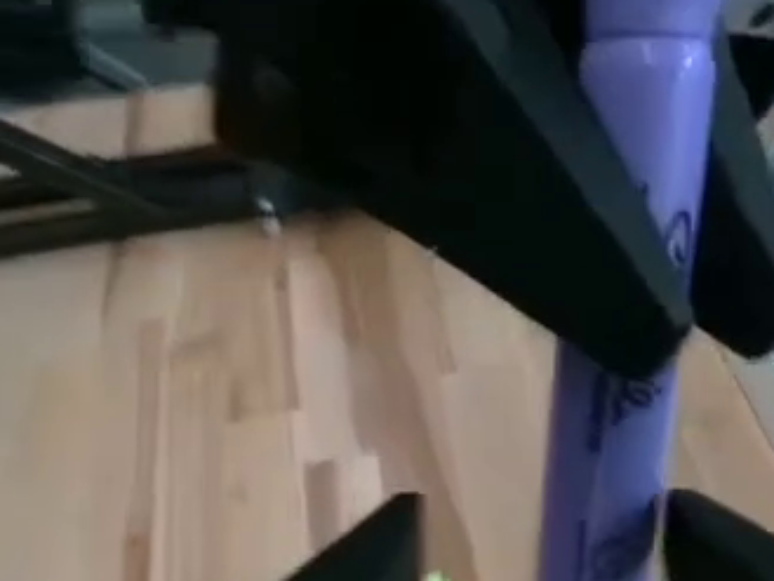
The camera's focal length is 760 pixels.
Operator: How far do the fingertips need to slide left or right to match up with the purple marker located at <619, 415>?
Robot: Right: 0.8 centimetres
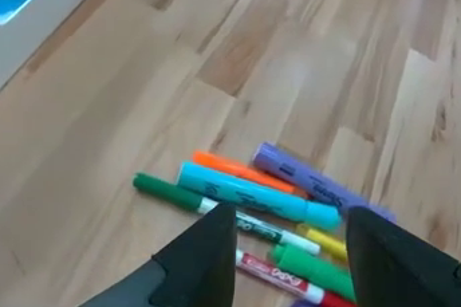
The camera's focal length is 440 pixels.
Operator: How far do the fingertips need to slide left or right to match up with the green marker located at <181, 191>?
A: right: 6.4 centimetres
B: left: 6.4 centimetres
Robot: B
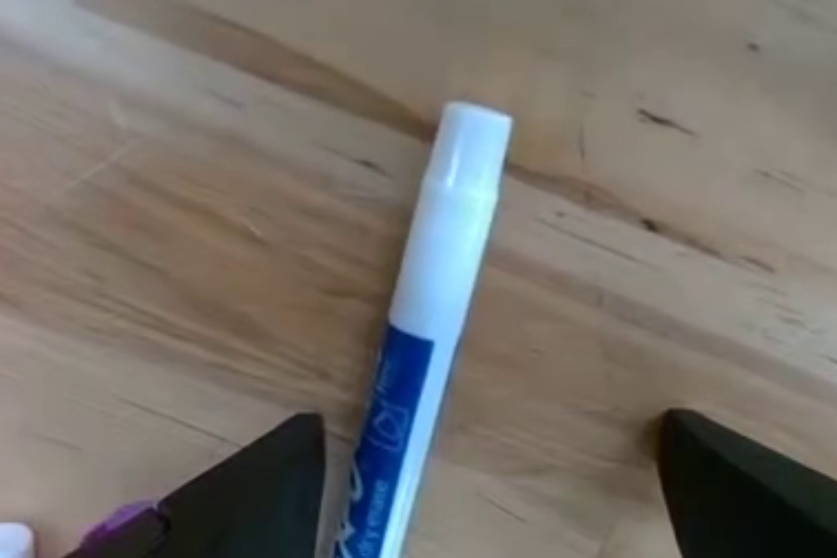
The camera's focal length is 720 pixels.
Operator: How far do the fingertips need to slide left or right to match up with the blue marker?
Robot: Left: 1.6 centimetres
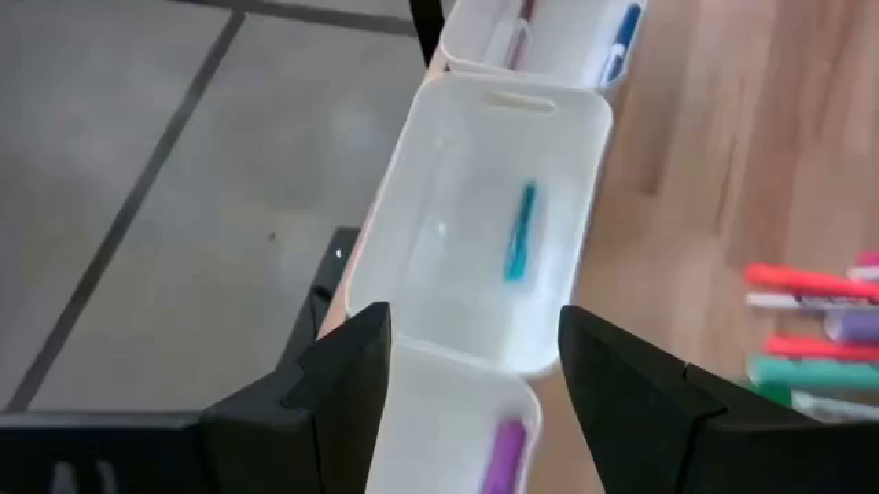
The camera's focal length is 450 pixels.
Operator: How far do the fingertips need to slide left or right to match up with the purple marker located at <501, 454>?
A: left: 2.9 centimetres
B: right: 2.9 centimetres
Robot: B
